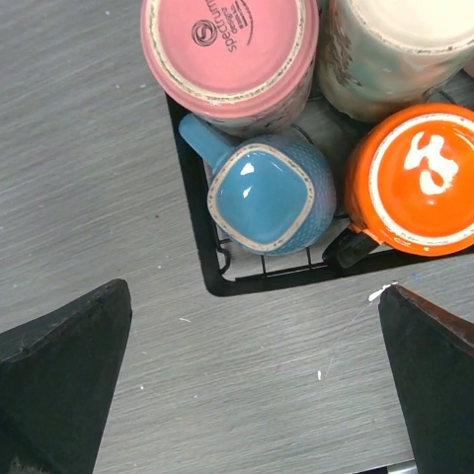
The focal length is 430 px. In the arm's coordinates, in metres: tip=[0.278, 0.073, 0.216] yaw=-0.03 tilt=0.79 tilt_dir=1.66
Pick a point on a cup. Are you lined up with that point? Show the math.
Cup: pixel (272, 204)
Spot straight below the gripper: (288, 242)
Offset right in the picture ≈ -0.001 m
Offset up in the picture ≈ 0.031 m
Picture right, in the arm's axes = (cos(yaw), sin(yaw)) = (cos(-0.03), sin(-0.03)) = (1.000, -0.030)
Picture up, in the arm's axes = (-sin(yaw), cos(yaw)) = (0.030, 1.000)
Move = offset right × picture right + offset up × picture up = -0.001 × (1.000, -0.030) + 0.031 × (0.030, 1.000) = (0.000, 0.031) m
New position = tip + move = (0.278, 0.073) + (0.000, 0.031) = (0.278, 0.104) m
Distance to move = √(0.000² + 0.031²) = 0.031 m
Lined up (within 0.02 m)? 0.031 ≥ 0.02, so no
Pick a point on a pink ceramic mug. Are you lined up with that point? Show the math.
Pink ceramic mug: pixel (228, 48)
Spot straight below the gripper: (288, 242)
Offset right in the picture ≈ -0.020 m
Offset up in the picture ≈ 0.104 m
Picture right, in the arm's axes = (cos(yaw), sin(yaw)) = (cos(-0.03), sin(-0.03)) = (1.000, -0.030)
Picture up, in the arm's axes = (-sin(yaw), cos(yaw)) = (0.030, 1.000)
Move = offset right × picture right + offset up × picture up = -0.020 × (1.000, -0.030) + 0.104 × (0.030, 1.000) = (-0.017, 0.105) m
New position = tip + move = (0.278, 0.073) + (-0.017, 0.105) = (0.261, 0.178) m
Distance to move = √((-0.017)² + 0.105²) = 0.106 m
Lined up (within 0.02 m)? 0.106 ≥ 0.02, so no
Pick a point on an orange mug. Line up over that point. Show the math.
Orange mug: pixel (429, 173)
Spot straight below the gripper: (288, 242)
Offset right in the picture ≈ 0.081 m
Offset up in the picture ≈ 0.047 m
Picture right, in the arm's axes = (cos(yaw), sin(yaw)) = (cos(-0.03), sin(-0.03)) = (1.000, -0.030)
Picture up, in the arm's axes = (-sin(yaw), cos(yaw)) = (0.030, 1.000)
Move = offset right × picture right + offset up × picture up = 0.081 × (1.000, -0.030) + 0.047 × (0.030, 1.000) = (0.082, 0.045) m
New position = tip + move = (0.278, 0.073) + (0.082, 0.045) = (0.360, 0.118) m
Distance to move = √(0.082² + 0.045²) = 0.094 m
Lined up before moving (within 0.02 m)? 0.094 ≥ 0.02, so no
